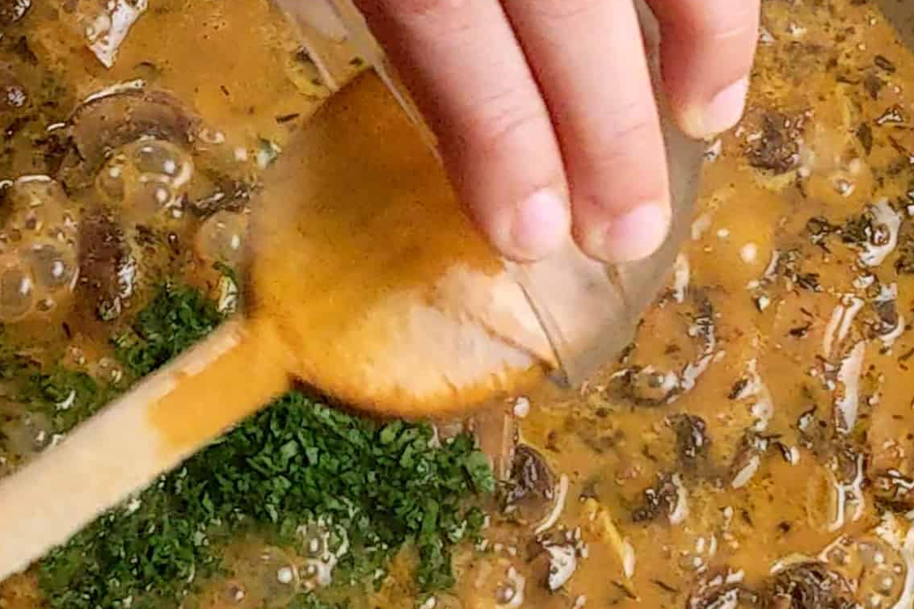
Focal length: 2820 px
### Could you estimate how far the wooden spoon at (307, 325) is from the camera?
~49.5 centimeters

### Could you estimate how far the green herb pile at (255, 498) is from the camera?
~55.5 centimeters

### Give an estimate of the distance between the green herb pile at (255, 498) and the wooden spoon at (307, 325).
~6.9 centimeters

